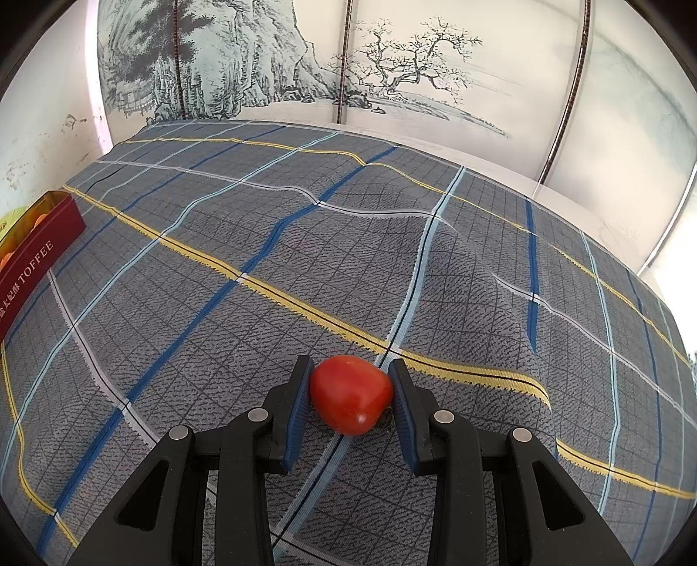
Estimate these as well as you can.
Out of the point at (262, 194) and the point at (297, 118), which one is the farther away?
point at (297, 118)
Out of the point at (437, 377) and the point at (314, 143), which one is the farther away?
point at (314, 143)
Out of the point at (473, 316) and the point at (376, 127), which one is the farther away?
point at (376, 127)
